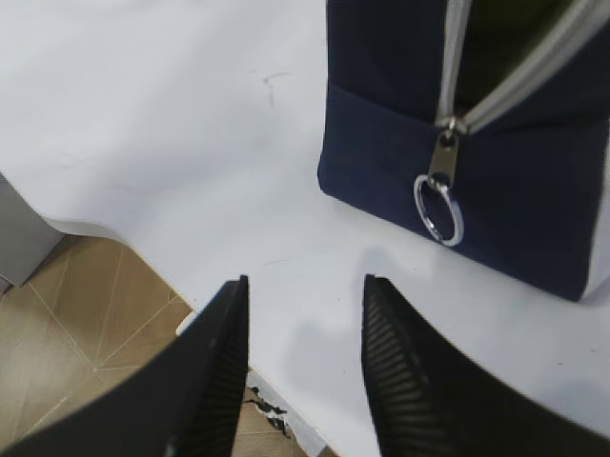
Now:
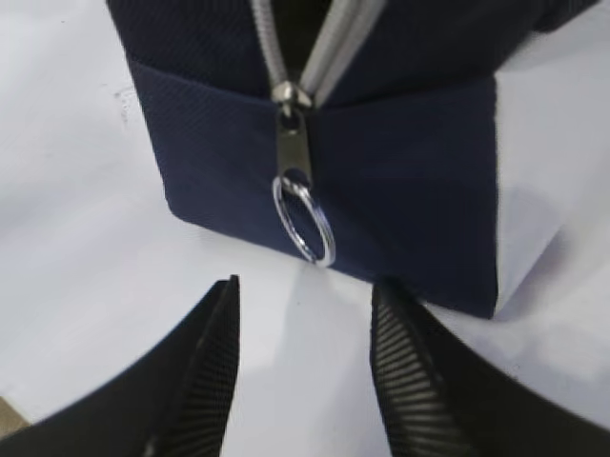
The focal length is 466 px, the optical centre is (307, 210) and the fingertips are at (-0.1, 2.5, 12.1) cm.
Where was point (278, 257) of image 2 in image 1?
[400, 231]
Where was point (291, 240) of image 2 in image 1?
[422, 222]
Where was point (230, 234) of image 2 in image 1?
[361, 208]
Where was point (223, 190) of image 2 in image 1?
[368, 178]
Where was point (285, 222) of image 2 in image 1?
[420, 208]
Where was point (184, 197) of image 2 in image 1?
[334, 177]
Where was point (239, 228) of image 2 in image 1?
[372, 205]
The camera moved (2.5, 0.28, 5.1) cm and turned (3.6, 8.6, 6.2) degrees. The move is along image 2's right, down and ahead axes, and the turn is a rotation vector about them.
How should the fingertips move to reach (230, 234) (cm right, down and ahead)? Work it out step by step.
Same point in image 1: (361, 208)
Lens distortion: small
Corrected for the turn = (361, 208) rotated by (-3.6, -8.6, -6.2) degrees = (292, 235)
Parallax in x = 292 − 230 = 62 px
Pixels from centre = 292 − 307 = -15 px
Depth = (focal length × move right − pixels from centre × move ahead) ÷ parallax = (466 × 2.5 − (-15) × 5.1) ÷ 62 = (1165 − (-76.5)) ÷ 62 = 1241.5 ÷ 62 = 20.0 cm
Right of the camera = (x − centre x) × depth ÷ focal length = (230 − 307) × 20.0 ÷ 466 = -3.3 cm
Down from the camera = (y − centre y) × depth ÷ focal length = (234 − 210) × 20.0 ÷ 466 = 1.0 cm
From the fingertips = (right, down, depth) − fingertips = (-3.3, 1.0, 20.0) − (-0.1, 2.5, 12.1) = (-3.2, -1.5, 7.9) cm
Between the fingers? no
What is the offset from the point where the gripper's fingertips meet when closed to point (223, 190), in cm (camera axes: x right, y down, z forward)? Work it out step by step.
Same point in image 1: (368, 178)
Lens distortion: small
Corrected for the turn = (368, 178) rotated by (-3.6, -8.6, -6.2) degrees = (296, 205)
Parallax in x = 296 − 223 = 73 px
Pixels from centre = 296 − 307 = -11 px
Depth = (focal length × move right − pixels from centre × move ahead) ÷ parallax = (466 × 2.5 − (-11) × 5.1) ÷ 73 = (1165 − (-56.1)) ÷ 73 = 1221.1 ÷ 73 = 16.7 cm
Right of the camera = (x − centre x) × depth ÷ focal length = (223 − 307) × 16.7 ÷ 466 = -3.0 cm
Down from the camera = (y − centre y) × depth ÷ focal length = (190 − 210) × 16.7 ÷ 466 = -0.7 cm
From the fingertips = (right, down, depth) − fingertips = (-3.0, -0.7, 16.7) − (-0.1, 2.5, 12.1) = (-2.9, -3.2, 4.6) cm
Between the fingers? no
